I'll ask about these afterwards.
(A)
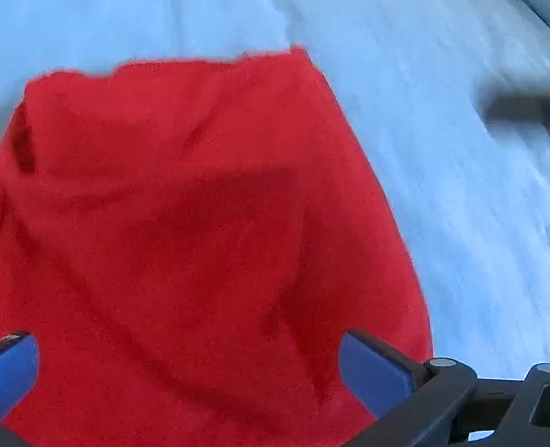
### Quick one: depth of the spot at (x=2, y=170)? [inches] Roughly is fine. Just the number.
9

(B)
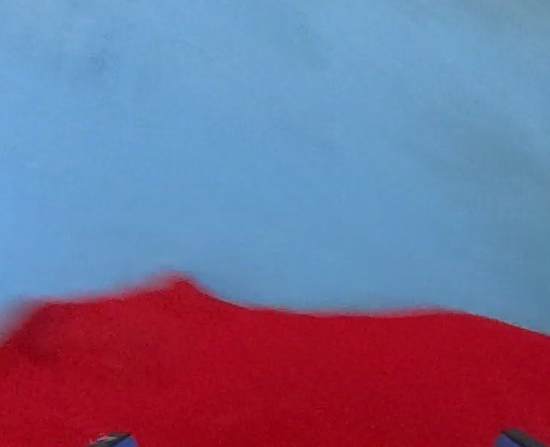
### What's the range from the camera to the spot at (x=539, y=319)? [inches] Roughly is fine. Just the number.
10

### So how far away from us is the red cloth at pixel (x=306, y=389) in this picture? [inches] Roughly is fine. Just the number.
10

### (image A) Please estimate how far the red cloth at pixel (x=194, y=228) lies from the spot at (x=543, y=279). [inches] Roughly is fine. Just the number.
10

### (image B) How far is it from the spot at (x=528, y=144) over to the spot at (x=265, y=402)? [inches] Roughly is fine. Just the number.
11

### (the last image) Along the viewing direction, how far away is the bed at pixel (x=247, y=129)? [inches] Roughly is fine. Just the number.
15

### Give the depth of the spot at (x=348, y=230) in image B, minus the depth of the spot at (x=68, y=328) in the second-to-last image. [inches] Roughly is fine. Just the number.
5

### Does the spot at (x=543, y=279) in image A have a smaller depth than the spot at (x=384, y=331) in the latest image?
no

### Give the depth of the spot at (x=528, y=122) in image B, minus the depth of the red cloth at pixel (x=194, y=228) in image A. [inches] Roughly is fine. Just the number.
5

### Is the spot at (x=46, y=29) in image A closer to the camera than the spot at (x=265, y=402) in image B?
no

